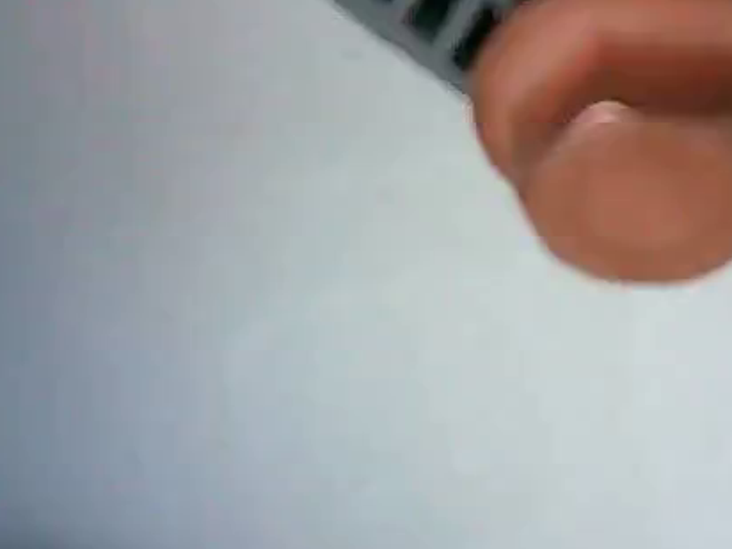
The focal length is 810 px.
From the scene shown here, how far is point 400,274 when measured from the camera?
0.920 feet

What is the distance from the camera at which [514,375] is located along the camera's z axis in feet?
0.880

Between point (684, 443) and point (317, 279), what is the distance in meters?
0.134

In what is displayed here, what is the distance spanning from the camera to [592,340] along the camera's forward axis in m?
0.270

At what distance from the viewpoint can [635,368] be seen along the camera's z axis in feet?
0.873

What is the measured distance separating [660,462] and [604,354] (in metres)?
0.039

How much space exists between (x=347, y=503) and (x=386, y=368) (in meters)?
0.045

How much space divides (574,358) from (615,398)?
1.9 centimetres

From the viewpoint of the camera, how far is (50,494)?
268mm

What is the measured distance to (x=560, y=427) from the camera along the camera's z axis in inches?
10.33

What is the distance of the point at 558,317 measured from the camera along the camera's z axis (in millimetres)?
272

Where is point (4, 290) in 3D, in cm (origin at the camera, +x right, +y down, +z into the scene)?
(-12.3, 0.6, 28.6)

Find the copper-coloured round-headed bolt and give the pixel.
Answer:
[647,134]

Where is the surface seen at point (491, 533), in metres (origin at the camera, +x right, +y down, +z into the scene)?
(0.040, 0.083, 0.255)

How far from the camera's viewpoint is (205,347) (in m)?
0.278
